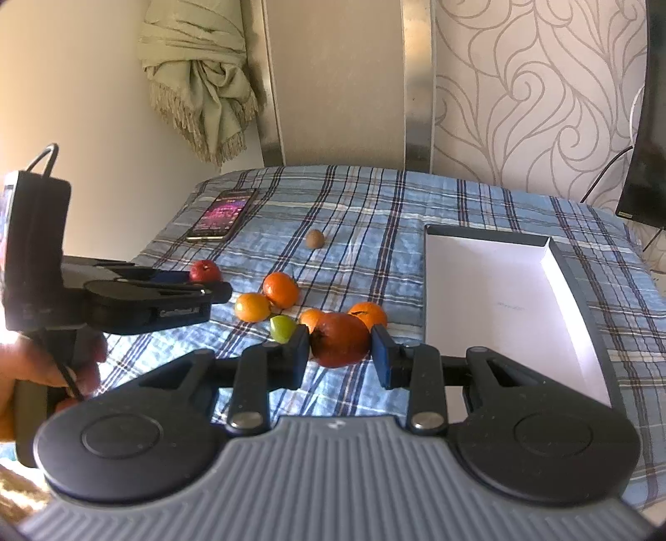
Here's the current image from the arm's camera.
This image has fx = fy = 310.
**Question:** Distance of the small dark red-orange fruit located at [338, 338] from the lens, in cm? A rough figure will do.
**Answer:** 13

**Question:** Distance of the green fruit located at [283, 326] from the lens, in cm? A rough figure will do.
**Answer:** 28

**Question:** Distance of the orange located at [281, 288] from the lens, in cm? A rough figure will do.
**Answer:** 31

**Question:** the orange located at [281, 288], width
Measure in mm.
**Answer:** 40

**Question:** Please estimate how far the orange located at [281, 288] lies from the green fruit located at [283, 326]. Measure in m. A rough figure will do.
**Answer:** 0.05

